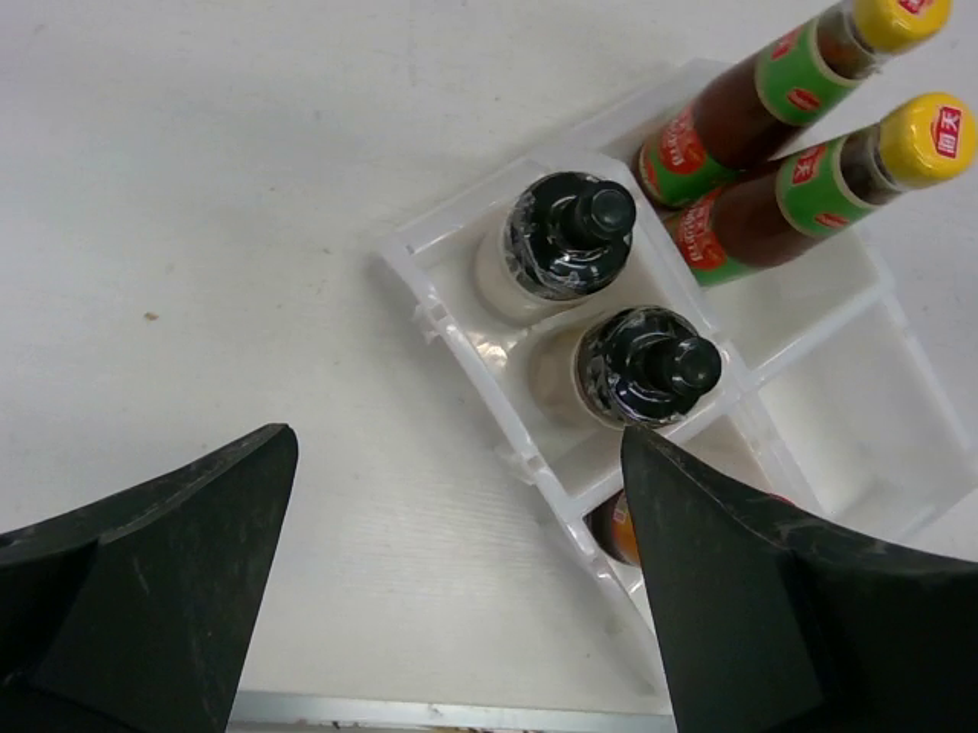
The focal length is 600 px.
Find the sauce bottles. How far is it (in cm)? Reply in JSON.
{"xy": [764, 107], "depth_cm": 27.8}
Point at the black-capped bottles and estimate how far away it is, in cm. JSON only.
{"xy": [650, 367], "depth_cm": 26.2}
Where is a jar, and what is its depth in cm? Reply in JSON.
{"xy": [616, 529], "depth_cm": 33.3}
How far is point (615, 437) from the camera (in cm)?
32.8
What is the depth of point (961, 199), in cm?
45.5
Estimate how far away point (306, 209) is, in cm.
35.7
